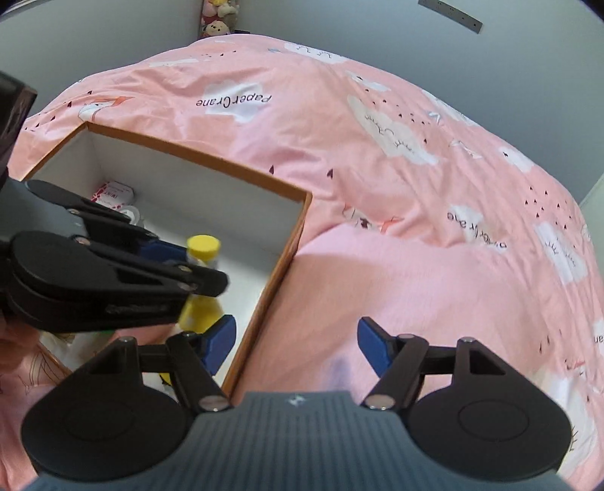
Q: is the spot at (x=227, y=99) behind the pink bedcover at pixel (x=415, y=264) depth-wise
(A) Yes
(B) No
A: A
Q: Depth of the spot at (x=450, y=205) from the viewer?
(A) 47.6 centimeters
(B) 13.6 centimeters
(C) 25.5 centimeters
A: A
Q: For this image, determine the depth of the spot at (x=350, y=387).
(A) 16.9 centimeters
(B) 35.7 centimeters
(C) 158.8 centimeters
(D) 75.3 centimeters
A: A
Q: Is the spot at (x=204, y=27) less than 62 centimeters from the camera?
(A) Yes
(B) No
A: B
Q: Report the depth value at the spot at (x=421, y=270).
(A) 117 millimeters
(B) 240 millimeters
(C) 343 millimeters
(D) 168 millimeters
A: B
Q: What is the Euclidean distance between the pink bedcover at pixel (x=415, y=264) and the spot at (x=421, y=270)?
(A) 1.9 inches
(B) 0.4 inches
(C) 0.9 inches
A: B
